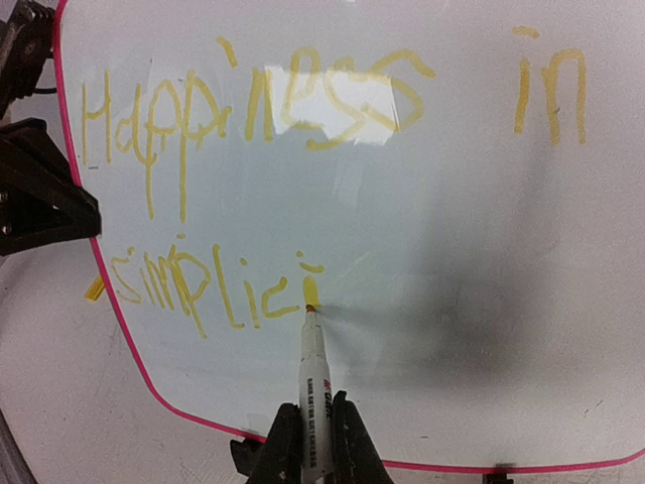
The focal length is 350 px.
Is the marker seen at 313,383 set back farther from the camera than pixel 137,318?
A) No
B) Yes
=> A) No
Estimate the distance from the camera to pixel 398,294.
A) 12.8 cm
B) 6.2 cm
=> A) 12.8 cm
Compute the norm of the vector from the marker seen at 313,383 to pixel 137,318.
A) 7.5 cm
B) 13.5 cm
=> B) 13.5 cm
Tell me the distance from the camera to pixel 533,288.
A) 11.1 cm
B) 3.6 cm
C) 6.3 cm
=> A) 11.1 cm
Distance, pixel 398,294 to pixel 449,225?
A) 3.3 cm
B) 4.9 cm
C) 2.3 cm
=> A) 3.3 cm
